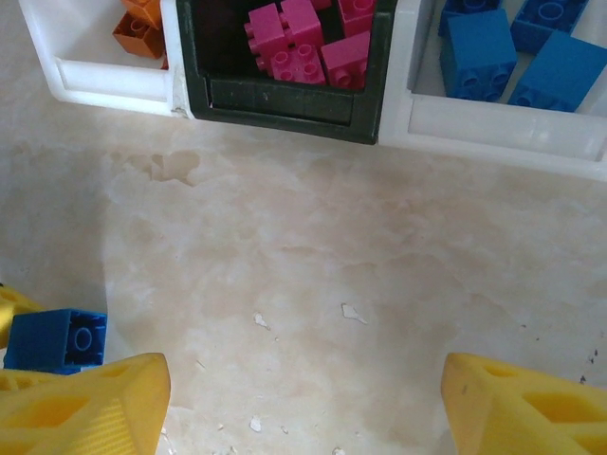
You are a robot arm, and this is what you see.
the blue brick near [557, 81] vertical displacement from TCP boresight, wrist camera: 5.9 cm up
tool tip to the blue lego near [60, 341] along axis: 8.8 cm
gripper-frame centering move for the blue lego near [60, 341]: 13.4 cm left, 7.0 cm down
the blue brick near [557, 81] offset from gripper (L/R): 13.2 cm right
